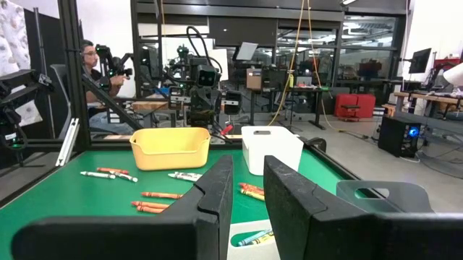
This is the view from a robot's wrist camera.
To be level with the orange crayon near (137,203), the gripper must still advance 27.1 centimetres.
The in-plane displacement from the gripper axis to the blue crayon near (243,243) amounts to 0.9 centimetres to the right and 22.7 centimetres down.
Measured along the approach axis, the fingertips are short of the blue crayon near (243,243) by 16.9 centimetres.
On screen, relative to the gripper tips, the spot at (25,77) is higher.
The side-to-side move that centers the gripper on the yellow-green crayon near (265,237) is 4.4 centimetres to the right.
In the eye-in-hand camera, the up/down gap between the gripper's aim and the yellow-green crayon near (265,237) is 22.8 centimetres down.
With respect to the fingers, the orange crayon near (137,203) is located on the left.
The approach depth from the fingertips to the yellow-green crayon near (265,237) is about 18.0 centimetres.
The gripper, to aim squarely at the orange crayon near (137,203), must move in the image down.
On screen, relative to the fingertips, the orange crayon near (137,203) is lower.
